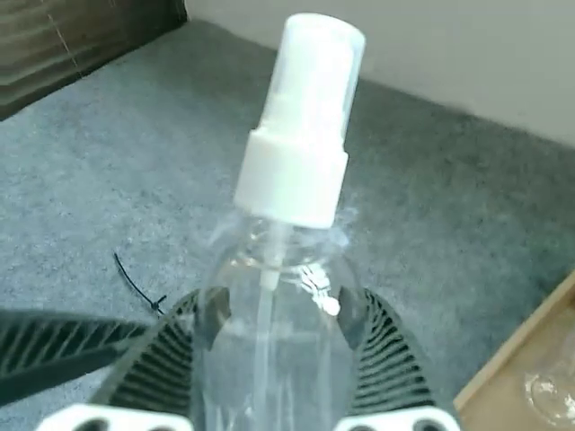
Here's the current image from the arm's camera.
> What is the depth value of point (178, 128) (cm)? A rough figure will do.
46
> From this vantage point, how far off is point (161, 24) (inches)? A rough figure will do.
25
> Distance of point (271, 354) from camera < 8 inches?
yes
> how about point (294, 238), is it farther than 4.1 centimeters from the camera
yes
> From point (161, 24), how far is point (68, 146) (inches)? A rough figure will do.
11
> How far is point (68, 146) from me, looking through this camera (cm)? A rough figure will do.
46
